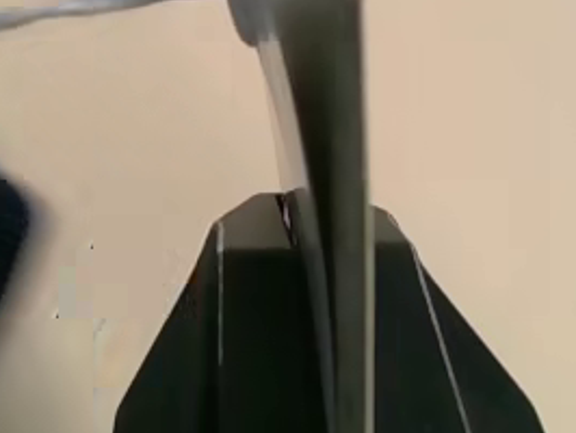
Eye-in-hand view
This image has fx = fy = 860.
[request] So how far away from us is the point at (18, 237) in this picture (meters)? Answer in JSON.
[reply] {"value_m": 0.171}
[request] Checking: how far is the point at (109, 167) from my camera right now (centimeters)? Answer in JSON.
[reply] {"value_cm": 18.7}
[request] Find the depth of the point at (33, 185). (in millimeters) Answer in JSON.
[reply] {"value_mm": 178}
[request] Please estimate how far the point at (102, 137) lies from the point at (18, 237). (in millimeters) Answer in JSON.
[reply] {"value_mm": 31}
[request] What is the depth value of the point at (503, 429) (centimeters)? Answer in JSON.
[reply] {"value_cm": 6.8}
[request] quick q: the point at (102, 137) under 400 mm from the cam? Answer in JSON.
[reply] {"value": true}
